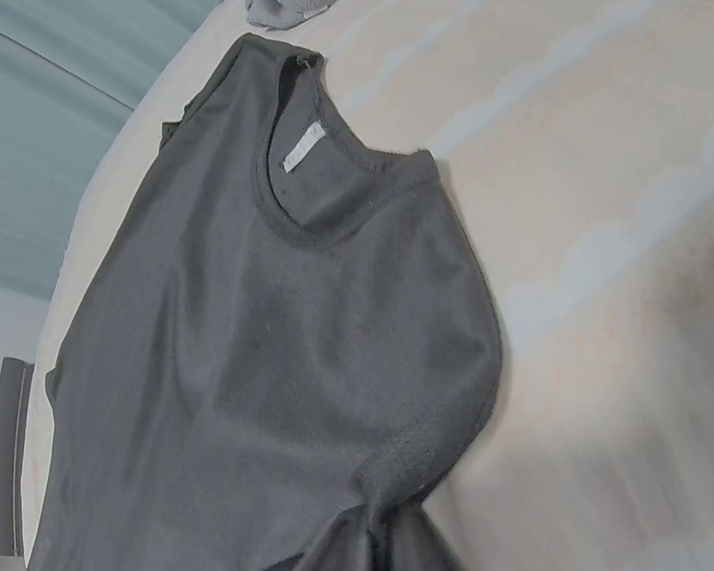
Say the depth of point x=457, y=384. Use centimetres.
approx. 8.8 cm
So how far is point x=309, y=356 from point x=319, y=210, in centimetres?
approx. 6.3 cm
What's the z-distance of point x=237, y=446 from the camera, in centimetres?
approx. 13.1 cm
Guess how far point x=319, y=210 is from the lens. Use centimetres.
approx. 14.8 cm
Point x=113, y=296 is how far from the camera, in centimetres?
approx. 33.2 cm
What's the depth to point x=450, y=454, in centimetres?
approx. 8.3 cm
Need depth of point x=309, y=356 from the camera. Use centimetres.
approx. 12.5 cm
